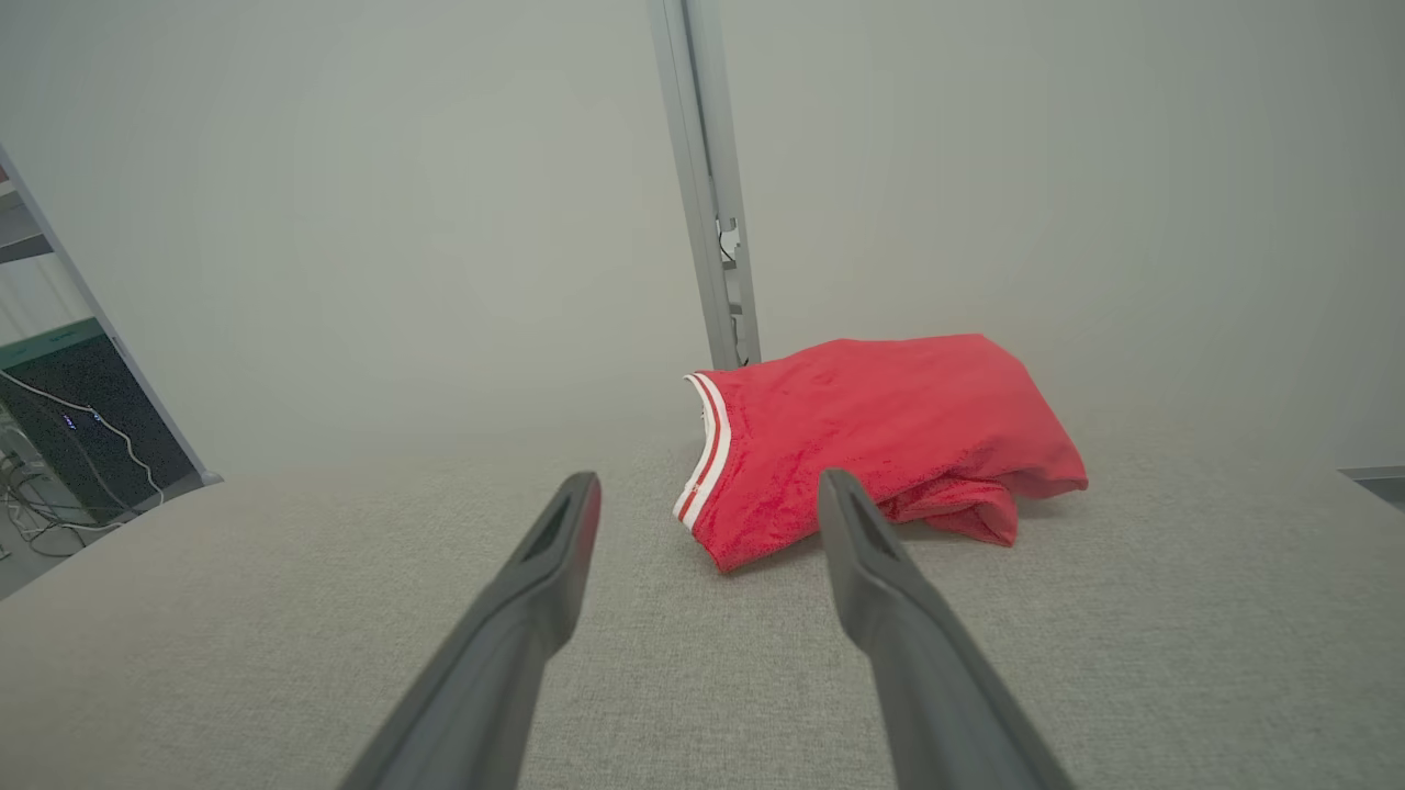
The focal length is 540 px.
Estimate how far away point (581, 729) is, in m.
0.229
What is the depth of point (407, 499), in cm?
44.7
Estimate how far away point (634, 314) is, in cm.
72.4
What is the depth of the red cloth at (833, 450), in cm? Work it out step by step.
Actual span: about 20.1 cm
Edges: (698, 463), (1063, 429)
Apparent span = sqrt((1063 - 698)^2 + (463 - 429)^2) = 367 px
Depth = focal length * actual span / apparent span = 540 * 20.1 / 367 = 29.6 cm
